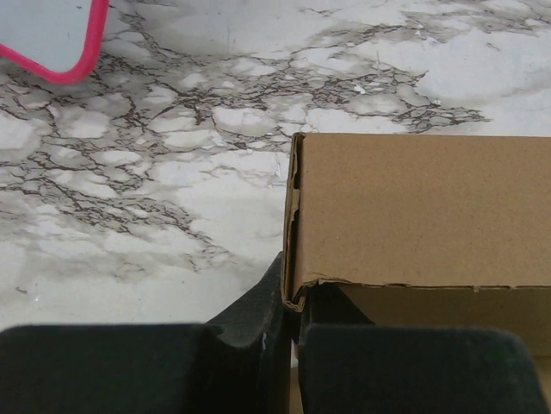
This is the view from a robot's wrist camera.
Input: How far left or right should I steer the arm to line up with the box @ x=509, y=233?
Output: The lateral shift required before the jaws line up with the box @ x=509, y=233 is 2.1 inches right.
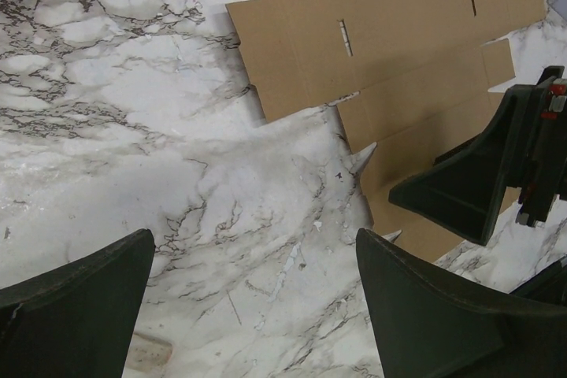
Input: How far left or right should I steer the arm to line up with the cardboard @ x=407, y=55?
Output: The lateral shift required before the jaws line up with the cardboard @ x=407, y=55 is 5.5 inches right.
